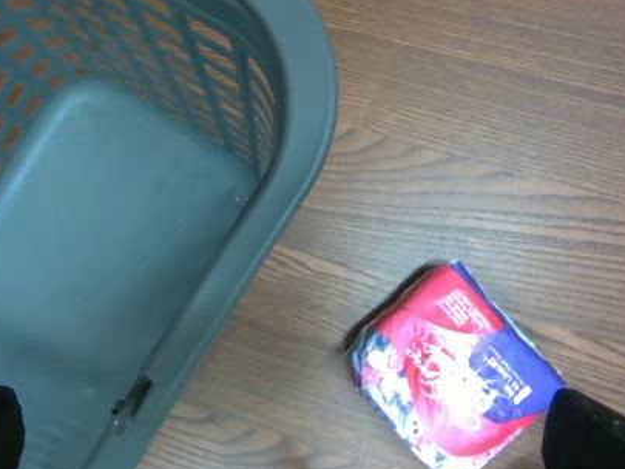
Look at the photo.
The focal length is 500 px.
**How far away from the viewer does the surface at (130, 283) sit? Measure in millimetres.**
That's 434 millimetres.

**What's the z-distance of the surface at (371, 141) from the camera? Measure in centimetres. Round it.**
Its depth is about 47 centimetres.

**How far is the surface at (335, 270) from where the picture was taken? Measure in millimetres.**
Maybe 456 millimetres.

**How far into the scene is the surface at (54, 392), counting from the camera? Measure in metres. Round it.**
Estimated at 0.43 metres.

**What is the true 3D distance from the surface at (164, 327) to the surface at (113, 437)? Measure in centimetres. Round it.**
Best guess: 26 centimetres.

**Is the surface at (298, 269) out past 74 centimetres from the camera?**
No

